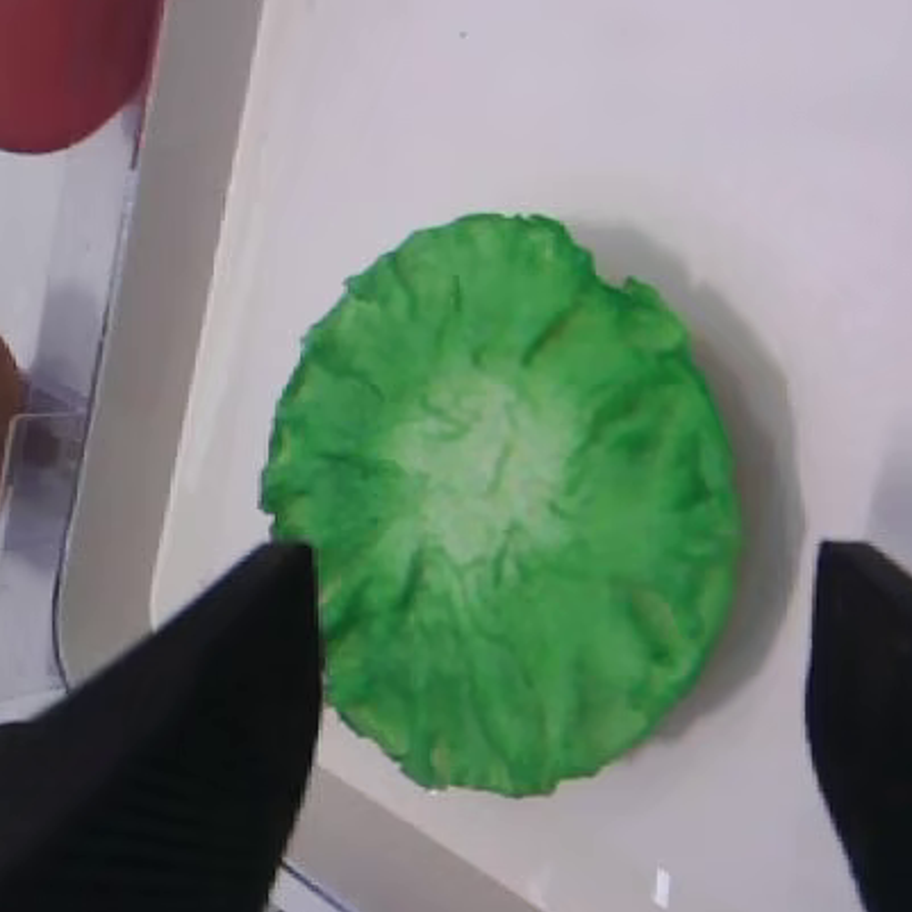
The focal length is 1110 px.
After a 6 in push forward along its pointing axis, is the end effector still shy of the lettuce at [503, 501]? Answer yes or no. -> No.
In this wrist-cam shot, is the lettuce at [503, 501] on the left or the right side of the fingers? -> That's left.
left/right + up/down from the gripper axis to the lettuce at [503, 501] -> The gripper should go 0.5 in left and 1.4 in down.
